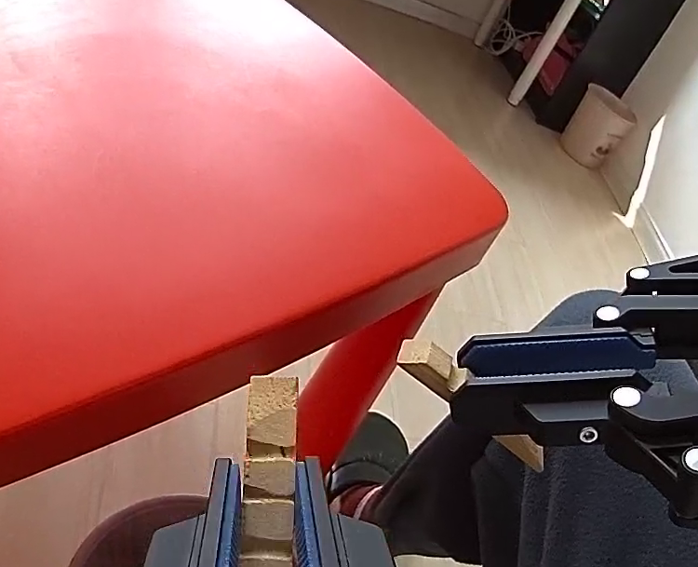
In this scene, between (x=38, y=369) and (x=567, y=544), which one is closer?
(x=38, y=369)

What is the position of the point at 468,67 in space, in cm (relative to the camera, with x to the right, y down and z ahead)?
(44.7, -78.1, 194.8)

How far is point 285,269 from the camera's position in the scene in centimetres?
28.1

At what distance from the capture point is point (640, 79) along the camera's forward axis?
5.413 ft

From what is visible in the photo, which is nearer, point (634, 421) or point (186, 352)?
point (634, 421)

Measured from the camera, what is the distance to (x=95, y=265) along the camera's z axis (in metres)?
0.241

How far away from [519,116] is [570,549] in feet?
5.789

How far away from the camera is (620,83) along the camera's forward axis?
1690mm

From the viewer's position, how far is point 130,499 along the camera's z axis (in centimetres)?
61.6

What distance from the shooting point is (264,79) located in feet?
1.314

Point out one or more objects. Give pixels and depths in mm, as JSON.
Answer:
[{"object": "red table leg", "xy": [354, 387], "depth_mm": 545}, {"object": "wooden clothespin", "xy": [268, 453], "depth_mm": 126}, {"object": "pinkish round bin", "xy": [112, 546], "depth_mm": 424}]

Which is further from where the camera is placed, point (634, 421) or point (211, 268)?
point (211, 268)

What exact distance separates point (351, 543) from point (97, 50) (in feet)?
1.270

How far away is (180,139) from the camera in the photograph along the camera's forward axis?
12.66 inches

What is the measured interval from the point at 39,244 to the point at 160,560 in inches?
7.90

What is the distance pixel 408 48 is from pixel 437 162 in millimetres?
1617

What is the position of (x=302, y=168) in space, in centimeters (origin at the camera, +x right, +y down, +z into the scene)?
(-2.7, -7.0, 34.2)

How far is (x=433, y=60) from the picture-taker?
185.3 centimetres
